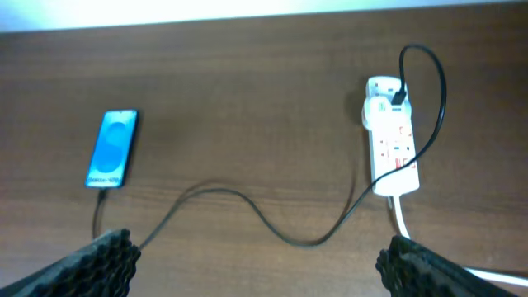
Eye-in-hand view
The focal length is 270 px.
If you measured the phone with a tape, what would you get along its longest side? Use a full sentence. Along its longest axis, the phone measures 15.8cm.
Taking depth into account, what's the distance between the phone at (107, 170) and the white adapter at (385, 116)? Use a full sentence. The 3D distance between the phone at (107, 170) and the white adapter at (385, 116) comes to 49.1cm.
